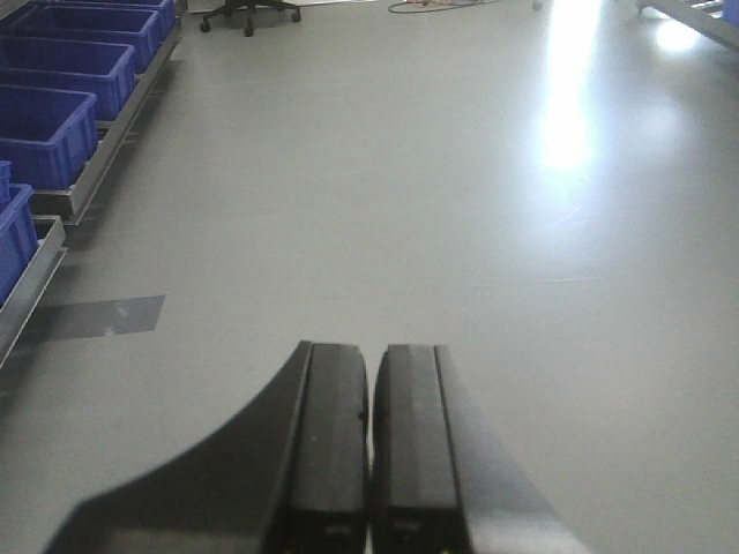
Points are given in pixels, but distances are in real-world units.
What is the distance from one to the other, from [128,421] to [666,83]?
240.1cm

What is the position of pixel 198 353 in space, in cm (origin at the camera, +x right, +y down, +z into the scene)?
(-37.6, 24.2, 137.5)

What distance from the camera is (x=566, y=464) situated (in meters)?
1.071

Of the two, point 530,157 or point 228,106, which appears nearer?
point 530,157

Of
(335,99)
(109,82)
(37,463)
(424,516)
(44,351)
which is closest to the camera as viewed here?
(424,516)

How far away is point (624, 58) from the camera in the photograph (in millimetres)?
2694

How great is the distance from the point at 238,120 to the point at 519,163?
1.226 meters

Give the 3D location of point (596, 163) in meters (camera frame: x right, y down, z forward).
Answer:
(0.813, -0.302, 1.945)

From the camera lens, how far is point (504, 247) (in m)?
1.615

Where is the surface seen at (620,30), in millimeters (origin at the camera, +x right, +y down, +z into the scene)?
(1384, -1160, 3016)

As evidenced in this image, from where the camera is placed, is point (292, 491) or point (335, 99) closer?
point (292, 491)

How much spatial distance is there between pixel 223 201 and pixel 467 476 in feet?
6.368

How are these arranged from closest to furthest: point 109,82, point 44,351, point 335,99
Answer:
1. point 44,351
2. point 109,82
3. point 335,99

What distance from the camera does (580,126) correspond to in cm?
217.4

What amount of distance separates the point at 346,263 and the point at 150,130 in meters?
1.356

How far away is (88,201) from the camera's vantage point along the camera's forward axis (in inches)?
67.48

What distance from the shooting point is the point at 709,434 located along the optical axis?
1.093 metres

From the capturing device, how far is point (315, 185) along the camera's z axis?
199.3 cm

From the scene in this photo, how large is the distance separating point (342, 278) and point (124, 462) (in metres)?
0.684

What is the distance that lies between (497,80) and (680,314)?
62.34 inches

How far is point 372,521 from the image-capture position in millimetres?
82

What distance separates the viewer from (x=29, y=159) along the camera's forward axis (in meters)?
1.541

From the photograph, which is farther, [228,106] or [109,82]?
[228,106]
